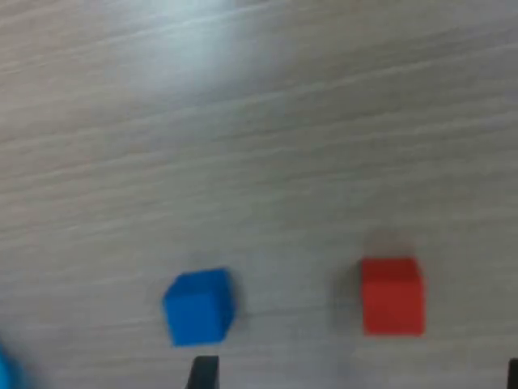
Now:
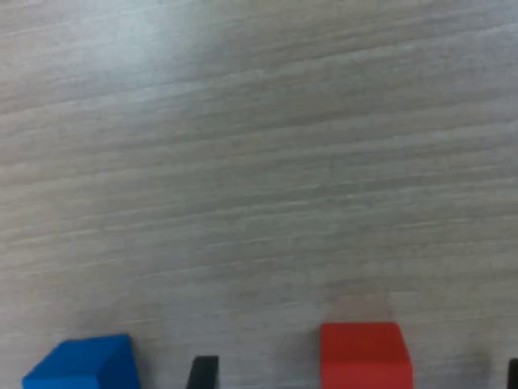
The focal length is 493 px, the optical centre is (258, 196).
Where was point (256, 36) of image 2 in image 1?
[319, 59]
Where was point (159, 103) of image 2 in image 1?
[248, 106]
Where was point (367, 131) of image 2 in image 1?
[397, 124]
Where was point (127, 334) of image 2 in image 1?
[224, 268]
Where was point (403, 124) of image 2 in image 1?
[423, 118]
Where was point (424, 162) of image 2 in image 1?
[437, 145]
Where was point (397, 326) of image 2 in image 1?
[413, 259]
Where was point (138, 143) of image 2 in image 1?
[233, 135]
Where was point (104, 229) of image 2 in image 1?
[208, 195]
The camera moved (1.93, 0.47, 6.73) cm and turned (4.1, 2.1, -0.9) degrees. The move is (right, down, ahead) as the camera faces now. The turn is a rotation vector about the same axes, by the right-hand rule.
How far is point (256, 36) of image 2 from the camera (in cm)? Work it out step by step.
Same point in image 1: (319, 59)
Lens distortion: small
Corrected for the turn = (319, 59) rotated by (-4.1, -2.1, 0.9) degrees = (302, 98)
Parallax in y = 98 - 36 = 62 px
Pixels from centre = 98 - 196 = -98 px
Depth = (focal length · move down - pixels from centre · move ahead) / parallax = (493 · 0.47 - (-98) · 6.73) / 62 = (231.71 - (-659.54)) / 62 = 891.25 / 62 = 14.4 cm
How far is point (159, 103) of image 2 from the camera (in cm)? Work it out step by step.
Same point in image 1: (248, 106)
Lens distortion: small
Corrected for the turn = (248, 106) rotated by (-4.1, -2.1, 0.9) degrees = (231, 142)
Parallax in x = 231 - 159 = 72 px
Pixels from centre = 231 - 258 = -27 px
Depth = (focal length · move right - pixels from centre · move ahead) / parallax = (493 · 1.93 - (-27) · 6.73) / 72 = (951.49 - (-181.71)) / 72 = 1133.2 / 72 = 15.7 cm
